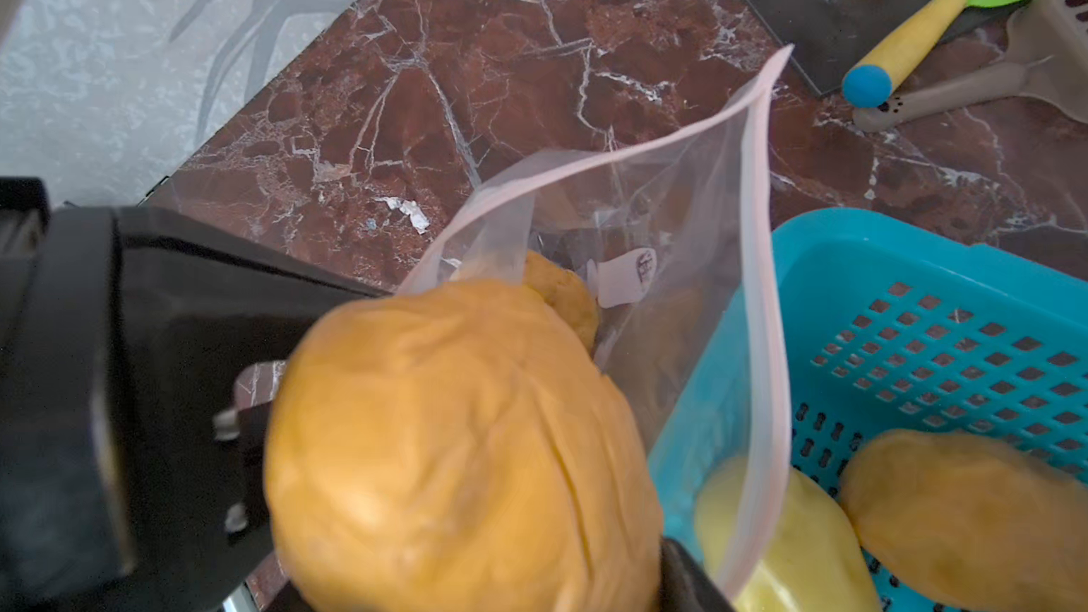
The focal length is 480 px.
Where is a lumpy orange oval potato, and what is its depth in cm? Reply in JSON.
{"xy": [463, 468], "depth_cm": 6.1}
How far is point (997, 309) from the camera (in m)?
0.173
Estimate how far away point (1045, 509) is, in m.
0.181
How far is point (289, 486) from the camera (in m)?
0.063
